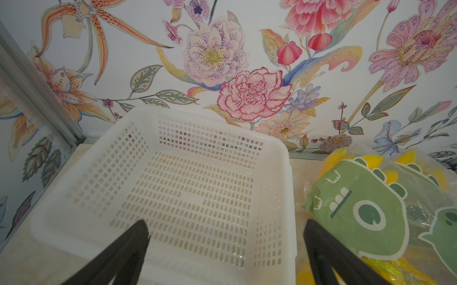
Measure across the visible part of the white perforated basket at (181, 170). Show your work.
Physical size ≈ 34.9 cm
Edge pixels: (68, 171), (294, 229)
Size in the image = sqrt((294 - 68)^2 + (229 - 171)^2) = 233 px
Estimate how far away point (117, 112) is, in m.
0.380
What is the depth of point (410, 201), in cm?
26.3
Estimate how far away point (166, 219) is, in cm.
31.2
